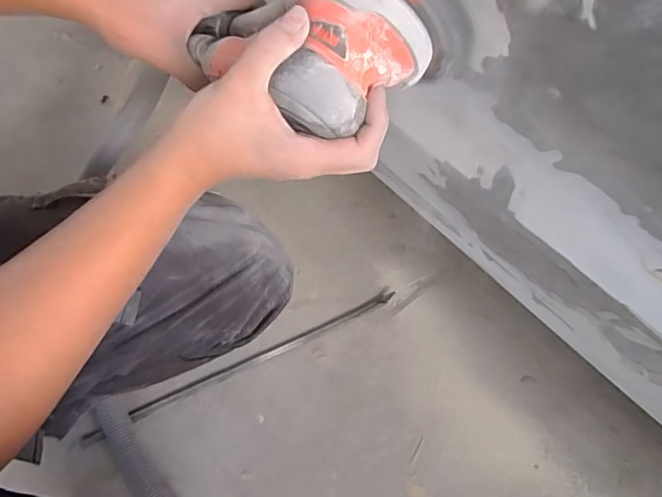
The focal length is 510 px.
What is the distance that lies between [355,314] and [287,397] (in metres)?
0.15

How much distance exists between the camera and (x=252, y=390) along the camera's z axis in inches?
27.68

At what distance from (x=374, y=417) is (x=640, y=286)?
42.7cm

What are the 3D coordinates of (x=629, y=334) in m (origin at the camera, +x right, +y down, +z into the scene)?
(0.220, 0.063, 0.378)

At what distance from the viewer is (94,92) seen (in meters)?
0.92

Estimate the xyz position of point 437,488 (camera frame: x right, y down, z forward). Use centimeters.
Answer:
(13.6, 30.6, 65.4)

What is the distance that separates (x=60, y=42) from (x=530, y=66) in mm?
977

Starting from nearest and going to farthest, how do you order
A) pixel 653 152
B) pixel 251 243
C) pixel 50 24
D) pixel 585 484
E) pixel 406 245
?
pixel 653 152 → pixel 251 243 → pixel 585 484 → pixel 406 245 → pixel 50 24

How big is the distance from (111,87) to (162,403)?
572 millimetres

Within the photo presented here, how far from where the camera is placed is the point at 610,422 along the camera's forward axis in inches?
26.96

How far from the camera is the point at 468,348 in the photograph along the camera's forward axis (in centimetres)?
73.6

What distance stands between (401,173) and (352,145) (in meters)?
0.21

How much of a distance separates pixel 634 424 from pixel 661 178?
546mm

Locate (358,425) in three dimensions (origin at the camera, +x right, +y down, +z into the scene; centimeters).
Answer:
(3.7, 23.6, 68.3)

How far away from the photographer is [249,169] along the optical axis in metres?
0.33

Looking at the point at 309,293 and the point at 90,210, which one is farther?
the point at 309,293

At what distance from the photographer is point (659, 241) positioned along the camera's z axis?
1.036ft

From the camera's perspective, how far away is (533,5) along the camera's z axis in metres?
0.26

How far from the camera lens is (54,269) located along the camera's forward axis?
1.054 ft

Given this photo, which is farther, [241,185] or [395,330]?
[241,185]

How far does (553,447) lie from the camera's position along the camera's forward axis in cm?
67.2

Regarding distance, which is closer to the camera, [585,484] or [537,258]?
[537,258]

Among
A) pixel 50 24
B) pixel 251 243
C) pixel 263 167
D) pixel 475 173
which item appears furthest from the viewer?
pixel 50 24
